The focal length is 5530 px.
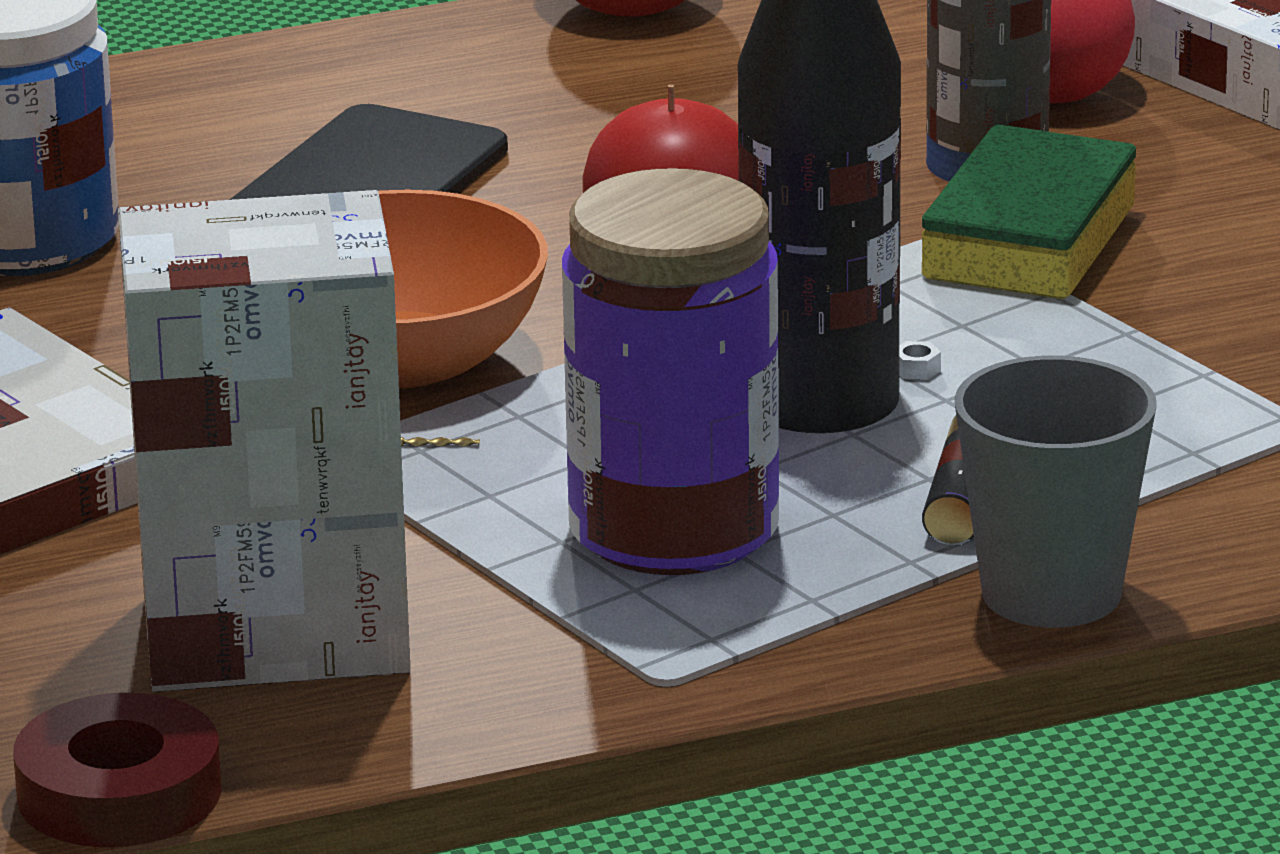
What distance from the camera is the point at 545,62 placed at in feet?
7.817

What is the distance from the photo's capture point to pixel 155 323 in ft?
6.056

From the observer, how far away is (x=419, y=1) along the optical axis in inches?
185.68

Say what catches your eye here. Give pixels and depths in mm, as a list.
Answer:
- sponge [1028, 211]: 2171 mm
- nut [919, 360]: 2101 mm

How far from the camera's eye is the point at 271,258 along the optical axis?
1.860 meters

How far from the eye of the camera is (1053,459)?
74.76 inches

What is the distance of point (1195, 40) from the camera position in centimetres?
232.8

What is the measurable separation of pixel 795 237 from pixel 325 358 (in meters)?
0.241

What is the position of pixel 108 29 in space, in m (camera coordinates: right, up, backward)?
(-0.450, 0.336, -4.675)

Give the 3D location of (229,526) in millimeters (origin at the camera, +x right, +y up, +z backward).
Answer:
(-140, -34, -1885)

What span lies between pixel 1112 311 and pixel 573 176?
0.250 m

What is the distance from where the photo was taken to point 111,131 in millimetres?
2209

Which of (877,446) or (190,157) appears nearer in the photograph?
(877,446)

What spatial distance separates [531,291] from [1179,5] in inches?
14.92

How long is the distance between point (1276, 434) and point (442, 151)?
0.406m

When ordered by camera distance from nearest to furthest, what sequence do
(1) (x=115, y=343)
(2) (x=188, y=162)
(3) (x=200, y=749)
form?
(3) (x=200, y=749), (1) (x=115, y=343), (2) (x=188, y=162)

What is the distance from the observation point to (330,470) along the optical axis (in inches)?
74.00

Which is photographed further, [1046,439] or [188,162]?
[188,162]
